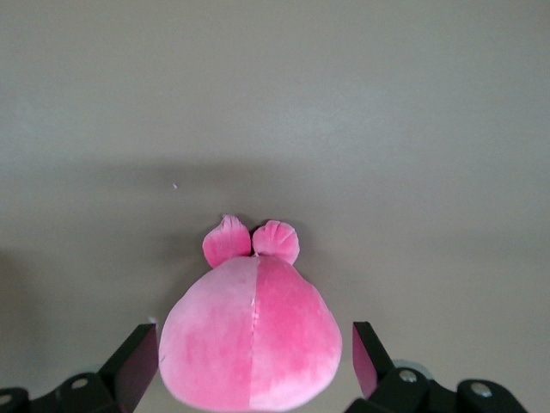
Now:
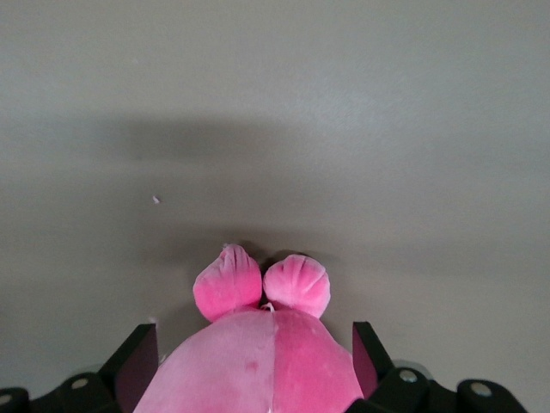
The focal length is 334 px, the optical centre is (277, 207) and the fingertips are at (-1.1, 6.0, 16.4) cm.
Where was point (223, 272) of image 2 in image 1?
[223, 232]
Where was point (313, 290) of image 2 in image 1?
[285, 242]
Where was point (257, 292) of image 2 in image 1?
[247, 246]
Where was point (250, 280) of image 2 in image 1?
[242, 238]
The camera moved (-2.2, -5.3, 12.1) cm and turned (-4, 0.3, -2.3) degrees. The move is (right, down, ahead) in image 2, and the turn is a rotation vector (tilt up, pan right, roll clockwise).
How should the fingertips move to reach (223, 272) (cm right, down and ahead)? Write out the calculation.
Same point in image 1: (223, 232)
Lens distortion: small
Without the rotation = (223, 232) rotated by (4, -0.3, 2.3) degrees = (221, 206)
Shift in y = 206 - 272 = -66 px
Pixels from centre = 206 - 207 = -1 px
Depth = (focal length × move down - pixels from centre × move ahead) / shift = (334 × (-5.3) - (-1) × 12.1) / (-66) = (-1770.2 - (-12.1)) / (-66) = -1758.1 / (-66) = 26.6 cm
Right of the camera = (x - centre x) × depth / focal length = (223 - 277) × 26.6 / 334 = -4.3 cm
Down from the camera = (y - centre y) × depth / focal length = (272 - 207) × 26.6 / 334 = 5.2 cm
Offset = (right, down, depth) - fingertips = (-4.3, 5.2, 26.6) - (-1.1, 6.0, 16.4) = (-3.2, -0.8, 10.2) cm
Would the fingertips close on that exact spot? no
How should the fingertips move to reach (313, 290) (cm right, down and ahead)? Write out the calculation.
Same point in image 1: (285, 242)
Lens distortion: small
Without the rotation = (285, 242) rotated by (4, -0.3, 2.3) degrees = (282, 219)
Shift in y = 219 - 290 = -71 px
Pixels from centre = 219 - 207 = 12 px
Depth = (focal length × move down - pixels from centre × move ahead) / shift = (334 × (-5.3) - 12 × 12.1) / (-71) = (-1770.2 - 145.2) / (-71) = -1915.4 / (-71) = 27.0 cm
Right of the camera = (x - centre x) × depth / focal length = (313 - 277) × 27.0 / 334 = 2.9 cm
Down from the camera = (y - centre y) × depth / focal length = (290 - 207) × 27.0 / 334 = 6.7 cm
Offset = (right, down, depth) - fingertips = (2.9, 6.7, 27.0) - (-1.1, 6.0, 16.4) = (4.0, 0.7, 10.6) cm
Would the fingertips close on that exact spot? no
